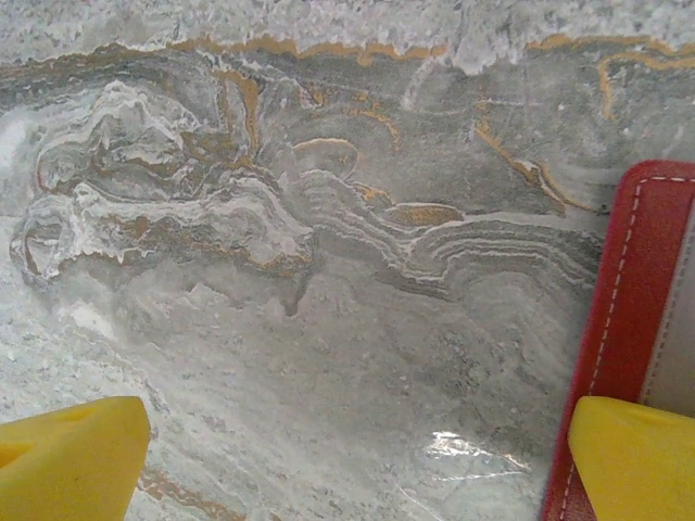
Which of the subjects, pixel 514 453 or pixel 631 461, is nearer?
pixel 631 461

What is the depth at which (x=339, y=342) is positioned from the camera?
0.358 feet

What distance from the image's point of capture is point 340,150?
0.10 metres

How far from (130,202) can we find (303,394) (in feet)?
0.24

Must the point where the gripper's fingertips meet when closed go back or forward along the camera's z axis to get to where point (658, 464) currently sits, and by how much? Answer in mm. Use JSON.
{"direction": "back", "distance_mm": 25}

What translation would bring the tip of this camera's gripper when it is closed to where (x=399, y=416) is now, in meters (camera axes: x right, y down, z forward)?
(0.010, 0.004, 0.014)

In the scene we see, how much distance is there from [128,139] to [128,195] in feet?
0.05

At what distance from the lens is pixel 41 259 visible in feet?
0.44

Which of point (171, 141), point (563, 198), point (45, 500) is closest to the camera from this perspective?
point (45, 500)

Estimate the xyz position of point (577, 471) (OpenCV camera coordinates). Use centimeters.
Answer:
(5.1, 4.8, 9.6)

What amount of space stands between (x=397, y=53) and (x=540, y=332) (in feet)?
0.23

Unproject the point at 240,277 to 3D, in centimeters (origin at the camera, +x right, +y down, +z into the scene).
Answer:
(-3.0, 0.4, 11.5)

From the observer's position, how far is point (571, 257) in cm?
9.1

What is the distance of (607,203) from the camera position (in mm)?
88

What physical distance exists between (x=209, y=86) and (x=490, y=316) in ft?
0.30

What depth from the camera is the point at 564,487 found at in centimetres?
9.8

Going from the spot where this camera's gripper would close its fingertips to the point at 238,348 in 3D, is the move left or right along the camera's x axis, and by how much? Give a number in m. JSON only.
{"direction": "left", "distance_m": 0.033}

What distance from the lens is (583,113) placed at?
8.7 centimetres

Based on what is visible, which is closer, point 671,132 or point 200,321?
point 671,132

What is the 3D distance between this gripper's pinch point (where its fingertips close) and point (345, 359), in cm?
1.9

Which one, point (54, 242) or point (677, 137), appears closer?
point (677, 137)

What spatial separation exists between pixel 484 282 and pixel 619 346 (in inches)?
1.19

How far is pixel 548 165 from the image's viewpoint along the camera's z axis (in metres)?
0.09

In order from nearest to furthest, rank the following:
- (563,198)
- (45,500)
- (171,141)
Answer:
(45,500)
(563,198)
(171,141)

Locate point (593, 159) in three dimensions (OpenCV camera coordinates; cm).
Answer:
(5.0, -2.1, 8.7)

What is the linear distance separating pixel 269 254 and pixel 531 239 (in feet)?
0.21

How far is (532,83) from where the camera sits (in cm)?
8.8
